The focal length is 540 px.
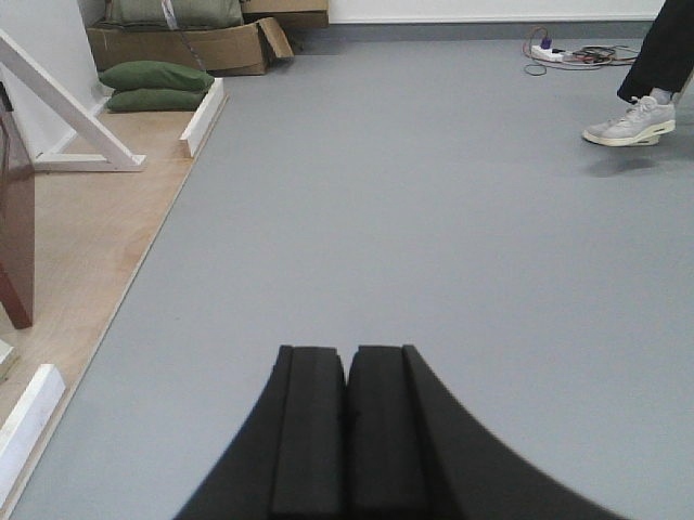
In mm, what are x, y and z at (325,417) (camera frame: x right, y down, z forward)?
(-5, 39, 120)

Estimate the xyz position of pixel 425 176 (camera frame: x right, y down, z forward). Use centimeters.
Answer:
(28.6, -24.6, 196.8)

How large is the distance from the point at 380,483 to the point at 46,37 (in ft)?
7.976

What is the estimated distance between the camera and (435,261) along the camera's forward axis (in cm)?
156.6

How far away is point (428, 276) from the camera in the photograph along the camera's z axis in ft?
4.967

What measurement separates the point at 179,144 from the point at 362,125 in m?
0.766

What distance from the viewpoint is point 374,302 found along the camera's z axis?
4.693 feet

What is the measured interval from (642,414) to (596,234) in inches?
26.15

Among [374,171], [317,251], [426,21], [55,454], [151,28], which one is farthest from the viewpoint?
[426,21]

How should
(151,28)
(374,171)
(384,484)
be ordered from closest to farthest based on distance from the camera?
1. (384,484)
2. (374,171)
3. (151,28)

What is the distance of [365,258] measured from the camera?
1.586m

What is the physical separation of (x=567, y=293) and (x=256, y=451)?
4.828 feet

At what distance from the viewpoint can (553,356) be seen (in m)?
1.267

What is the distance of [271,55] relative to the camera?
9.733 feet

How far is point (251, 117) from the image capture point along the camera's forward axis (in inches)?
95.04

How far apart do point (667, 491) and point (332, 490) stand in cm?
115.7

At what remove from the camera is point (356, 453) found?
0.370 feet

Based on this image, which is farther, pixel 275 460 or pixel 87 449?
pixel 87 449

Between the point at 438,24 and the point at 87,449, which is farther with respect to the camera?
the point at 438,24

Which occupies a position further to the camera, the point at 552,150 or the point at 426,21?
the point at 426,21

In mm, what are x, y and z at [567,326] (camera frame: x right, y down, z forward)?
(548, 208, 1347)

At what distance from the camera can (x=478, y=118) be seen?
2358mm

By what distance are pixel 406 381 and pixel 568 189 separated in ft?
6.278
